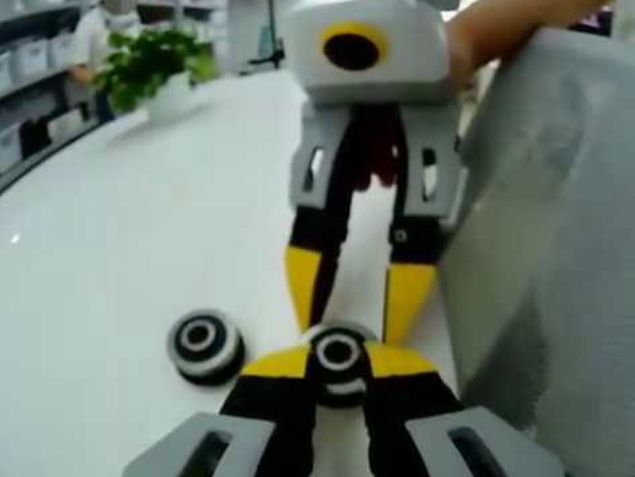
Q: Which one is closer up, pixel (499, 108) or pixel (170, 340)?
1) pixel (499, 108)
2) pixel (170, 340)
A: 2
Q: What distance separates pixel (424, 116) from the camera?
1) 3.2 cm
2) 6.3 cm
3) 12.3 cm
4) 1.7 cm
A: 3
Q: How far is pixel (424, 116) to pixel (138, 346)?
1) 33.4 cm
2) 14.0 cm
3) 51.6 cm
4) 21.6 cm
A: 4
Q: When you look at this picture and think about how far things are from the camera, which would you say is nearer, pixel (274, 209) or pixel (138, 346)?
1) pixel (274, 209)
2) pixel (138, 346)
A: 2
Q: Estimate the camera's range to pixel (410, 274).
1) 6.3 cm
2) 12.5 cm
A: 2
